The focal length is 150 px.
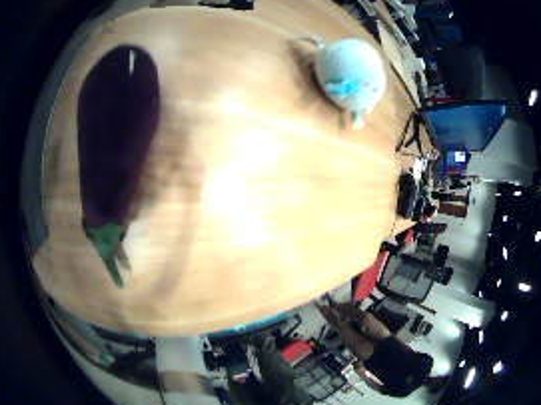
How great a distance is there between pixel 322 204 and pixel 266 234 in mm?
105

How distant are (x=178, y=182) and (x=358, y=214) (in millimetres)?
329

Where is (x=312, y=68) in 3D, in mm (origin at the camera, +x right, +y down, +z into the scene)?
(59, -210, 174)

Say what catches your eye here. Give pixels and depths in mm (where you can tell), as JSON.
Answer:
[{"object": "light blue plush toy", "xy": [350, 72], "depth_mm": 122}, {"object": "round wooden table", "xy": [256, 190], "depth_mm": 185}, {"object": "blue-lit monitor", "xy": [462, 130]}]

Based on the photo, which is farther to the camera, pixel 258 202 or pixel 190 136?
pixel 258 202

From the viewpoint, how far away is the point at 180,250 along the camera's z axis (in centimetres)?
15.9

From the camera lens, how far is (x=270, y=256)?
8.44 inches

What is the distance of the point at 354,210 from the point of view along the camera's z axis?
285 millimetres

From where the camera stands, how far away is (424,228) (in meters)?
1.335

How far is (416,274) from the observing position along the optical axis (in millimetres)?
2484

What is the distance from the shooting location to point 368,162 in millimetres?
278

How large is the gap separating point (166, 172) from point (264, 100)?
0.139m

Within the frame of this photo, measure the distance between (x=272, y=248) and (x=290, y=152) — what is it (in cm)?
13.7

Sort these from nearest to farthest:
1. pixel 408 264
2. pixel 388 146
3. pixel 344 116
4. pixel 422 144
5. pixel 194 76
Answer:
pixel 194 76, pixel 344 116, pixel 388 146, pixel 422 144, pixel 408 264

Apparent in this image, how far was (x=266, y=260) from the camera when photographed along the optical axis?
214mm

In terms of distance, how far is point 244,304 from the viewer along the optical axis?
0.213 metres

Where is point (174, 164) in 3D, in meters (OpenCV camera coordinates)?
(-0.101, -0.037, 0.140)

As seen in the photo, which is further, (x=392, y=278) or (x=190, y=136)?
(x=392, y=278)
